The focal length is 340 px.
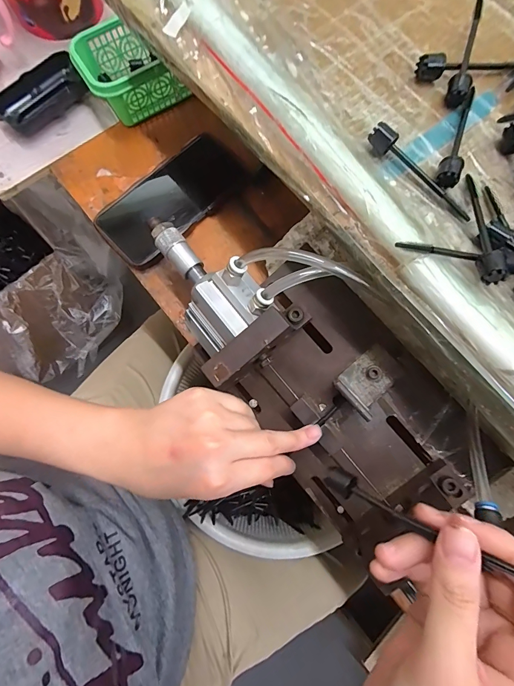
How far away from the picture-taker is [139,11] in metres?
0.267

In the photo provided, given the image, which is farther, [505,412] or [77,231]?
[77,231]

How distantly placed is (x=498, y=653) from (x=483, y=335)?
0.151 metres

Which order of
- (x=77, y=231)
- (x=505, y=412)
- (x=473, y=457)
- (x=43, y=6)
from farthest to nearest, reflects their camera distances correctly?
(x=77, y=231), (x=43, y=6), (x=473, y=457), (x=505, y=412)

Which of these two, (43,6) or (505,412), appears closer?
(505,412)

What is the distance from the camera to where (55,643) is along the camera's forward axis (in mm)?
176

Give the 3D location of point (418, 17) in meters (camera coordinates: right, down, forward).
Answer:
(0.128, -0.257, 0.269)

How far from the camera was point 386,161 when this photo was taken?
239mm

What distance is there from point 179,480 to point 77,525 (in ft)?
0.315

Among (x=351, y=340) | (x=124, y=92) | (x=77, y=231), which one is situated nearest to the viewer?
(x=351, y=340)

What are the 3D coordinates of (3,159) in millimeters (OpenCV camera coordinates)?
(-290, -210, 390)

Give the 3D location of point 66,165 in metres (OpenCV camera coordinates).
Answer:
(-0.218, -0.203, 0.389)

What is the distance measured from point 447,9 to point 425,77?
0.250 feet

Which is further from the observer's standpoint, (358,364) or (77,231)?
(77,231)

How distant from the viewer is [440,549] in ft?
0.509

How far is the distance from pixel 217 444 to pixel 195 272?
6.01 inches

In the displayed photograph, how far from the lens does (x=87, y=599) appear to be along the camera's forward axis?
0.673 feet

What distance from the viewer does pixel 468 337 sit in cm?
20.2

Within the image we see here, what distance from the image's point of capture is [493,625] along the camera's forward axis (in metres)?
0.160

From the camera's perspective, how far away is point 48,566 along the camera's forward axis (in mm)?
199

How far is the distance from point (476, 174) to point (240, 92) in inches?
7.00

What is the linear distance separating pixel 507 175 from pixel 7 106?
0.505 m

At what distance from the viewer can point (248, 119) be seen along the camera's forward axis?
24.5 cm
